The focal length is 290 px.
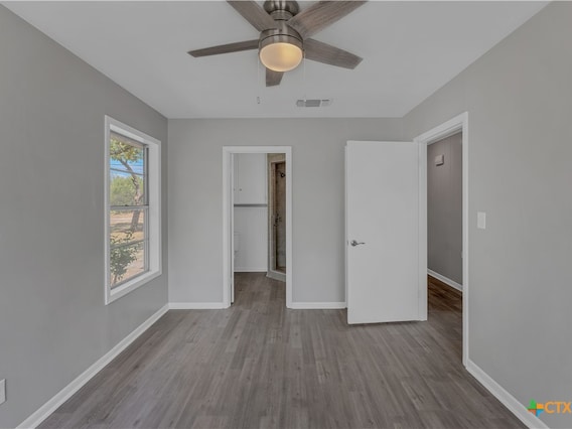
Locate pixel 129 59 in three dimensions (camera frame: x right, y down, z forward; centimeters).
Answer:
(-121, -119, 225)

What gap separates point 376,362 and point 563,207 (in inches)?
70.1

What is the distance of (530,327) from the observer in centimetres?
177

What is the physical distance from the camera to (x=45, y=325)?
1.92 m

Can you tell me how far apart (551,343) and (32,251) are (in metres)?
3.12

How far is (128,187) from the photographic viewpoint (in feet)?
10.3

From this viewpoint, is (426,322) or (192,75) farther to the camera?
(426,322)

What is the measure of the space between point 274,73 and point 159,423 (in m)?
2.41

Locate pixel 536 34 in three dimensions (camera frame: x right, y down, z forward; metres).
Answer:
(1.48, -1.06, 1.68)

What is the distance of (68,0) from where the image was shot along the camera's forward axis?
161 cm

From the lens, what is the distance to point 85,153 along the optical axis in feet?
7.54

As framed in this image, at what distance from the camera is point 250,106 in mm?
3293

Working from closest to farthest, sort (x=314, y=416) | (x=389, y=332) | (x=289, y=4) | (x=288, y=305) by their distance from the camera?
(x=289, y=4) < (x=314, y=416) < (x=389, y=332) < (x=288, y=305)

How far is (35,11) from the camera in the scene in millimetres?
1697

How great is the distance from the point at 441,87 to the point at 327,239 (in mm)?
2077

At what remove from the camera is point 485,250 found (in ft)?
7.13

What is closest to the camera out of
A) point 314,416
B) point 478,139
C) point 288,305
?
point 314,416

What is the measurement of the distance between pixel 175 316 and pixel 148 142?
2.11 metres

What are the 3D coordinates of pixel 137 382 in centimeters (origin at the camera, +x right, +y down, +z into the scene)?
(-115, 130, 226)

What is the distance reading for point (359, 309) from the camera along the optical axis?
325cm

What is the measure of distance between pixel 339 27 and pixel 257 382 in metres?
2.57

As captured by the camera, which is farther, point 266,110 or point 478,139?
point 266,110

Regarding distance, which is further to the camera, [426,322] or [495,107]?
[426,322]
